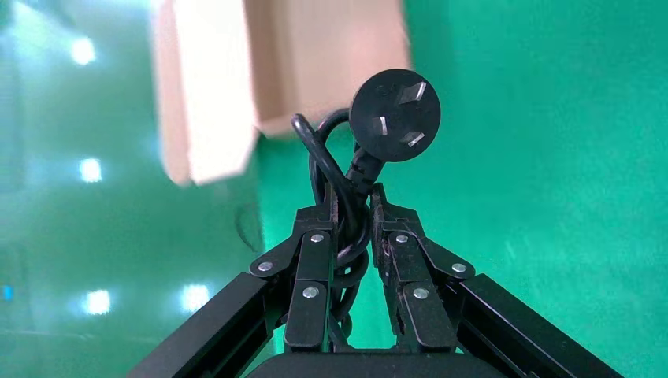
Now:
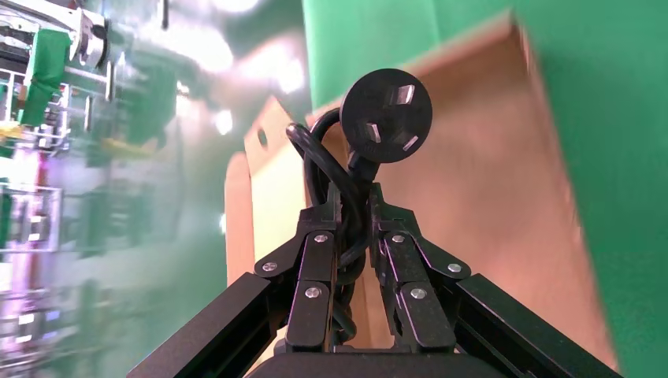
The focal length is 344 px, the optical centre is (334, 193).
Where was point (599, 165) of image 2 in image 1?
out of view
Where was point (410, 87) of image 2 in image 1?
moved
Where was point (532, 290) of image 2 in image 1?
[377, 54]
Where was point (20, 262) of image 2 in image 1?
out of view
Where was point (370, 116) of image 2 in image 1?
moved
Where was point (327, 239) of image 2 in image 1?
on the gripper
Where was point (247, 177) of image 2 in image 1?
[169, 17]
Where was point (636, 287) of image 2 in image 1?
[423, 42]
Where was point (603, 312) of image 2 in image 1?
[409, 58]
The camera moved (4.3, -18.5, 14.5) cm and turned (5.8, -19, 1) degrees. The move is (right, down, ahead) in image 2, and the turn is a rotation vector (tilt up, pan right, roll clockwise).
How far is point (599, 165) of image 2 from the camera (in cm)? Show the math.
In image 1: out of view, so can't triangulate
Depth by eye ~ 20.6 cm
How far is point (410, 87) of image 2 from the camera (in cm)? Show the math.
In image 1: it moved, so can't triangulate
Depth by eye ~ 13.7 cm
